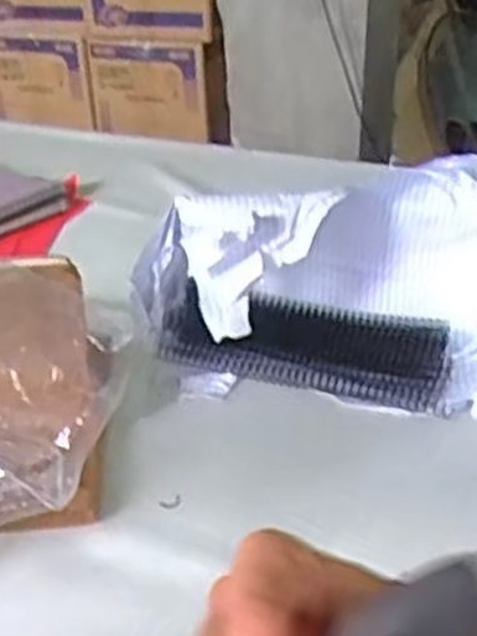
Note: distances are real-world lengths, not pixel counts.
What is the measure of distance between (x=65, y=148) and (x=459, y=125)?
76.5 centimetres

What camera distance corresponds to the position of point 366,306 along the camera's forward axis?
745 mm

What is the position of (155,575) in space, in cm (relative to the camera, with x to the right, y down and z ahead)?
(-4.8, 14.9, 51.2)

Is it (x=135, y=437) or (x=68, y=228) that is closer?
(x=135, y=437)

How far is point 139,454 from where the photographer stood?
1.973ft

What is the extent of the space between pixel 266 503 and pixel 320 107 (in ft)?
3.523

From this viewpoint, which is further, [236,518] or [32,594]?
[236,518]

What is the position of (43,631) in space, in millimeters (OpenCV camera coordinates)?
(-105, 169, 473)

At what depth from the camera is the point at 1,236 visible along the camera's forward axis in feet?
2.955

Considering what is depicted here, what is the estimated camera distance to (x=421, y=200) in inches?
27.57

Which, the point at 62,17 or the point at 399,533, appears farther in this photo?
the point at 62,17

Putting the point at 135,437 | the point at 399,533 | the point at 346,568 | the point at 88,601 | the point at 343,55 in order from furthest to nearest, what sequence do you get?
the point at 343,55
the point at 135,437
the point at 399,533
the point at 88,601
the point at 346,568

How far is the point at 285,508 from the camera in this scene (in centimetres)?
56.2

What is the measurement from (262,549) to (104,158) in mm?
817

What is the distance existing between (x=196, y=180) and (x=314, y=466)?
0.504m

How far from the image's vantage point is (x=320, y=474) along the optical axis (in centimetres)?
58.2

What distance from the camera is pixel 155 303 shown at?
0.680 meters

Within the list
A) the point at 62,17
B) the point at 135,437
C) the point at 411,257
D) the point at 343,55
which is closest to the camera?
the point at 135,437

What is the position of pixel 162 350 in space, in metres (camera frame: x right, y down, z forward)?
(-0.058, 0.025, 0.688)

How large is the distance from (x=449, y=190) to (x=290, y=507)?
0.261 meters

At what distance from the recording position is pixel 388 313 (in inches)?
29.21

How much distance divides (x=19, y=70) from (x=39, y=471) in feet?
5.231

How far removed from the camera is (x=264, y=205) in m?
0.662
